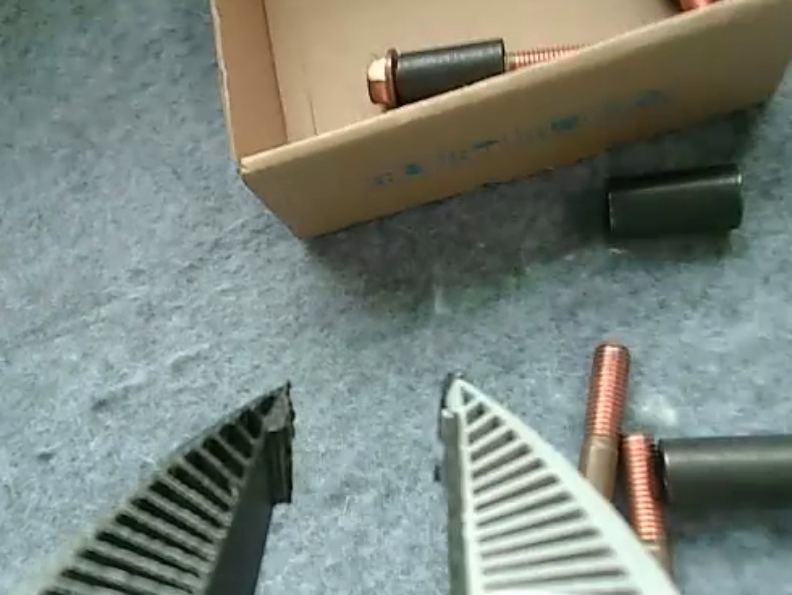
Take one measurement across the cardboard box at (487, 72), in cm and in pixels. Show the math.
Actual size ≈ 15.8 cm
Endpoints: (222, 72), (781, 72)
Size in the image = 781 - 222 = 559 px
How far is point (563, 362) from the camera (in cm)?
21.5
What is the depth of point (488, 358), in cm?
22.3
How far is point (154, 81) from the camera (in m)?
0.30
